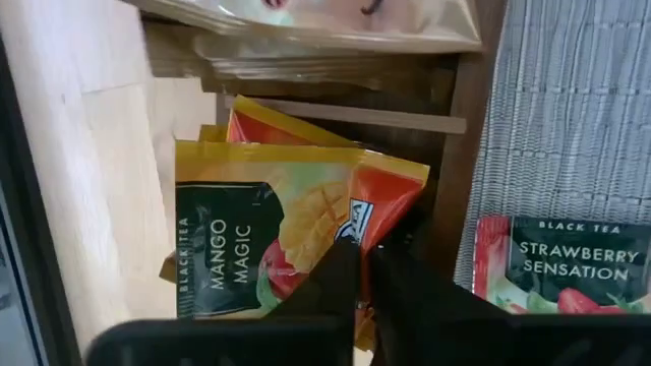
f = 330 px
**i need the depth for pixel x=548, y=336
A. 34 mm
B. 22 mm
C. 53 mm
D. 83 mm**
A

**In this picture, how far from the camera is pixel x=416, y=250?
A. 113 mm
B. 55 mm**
A

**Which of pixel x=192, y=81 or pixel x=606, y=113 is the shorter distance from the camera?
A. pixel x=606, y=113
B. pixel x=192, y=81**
A

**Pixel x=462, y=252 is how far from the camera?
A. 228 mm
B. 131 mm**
B

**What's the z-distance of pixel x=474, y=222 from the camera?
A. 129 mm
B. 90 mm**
A

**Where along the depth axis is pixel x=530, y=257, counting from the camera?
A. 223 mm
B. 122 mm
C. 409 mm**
B

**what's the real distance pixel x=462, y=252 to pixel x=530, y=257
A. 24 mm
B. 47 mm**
A

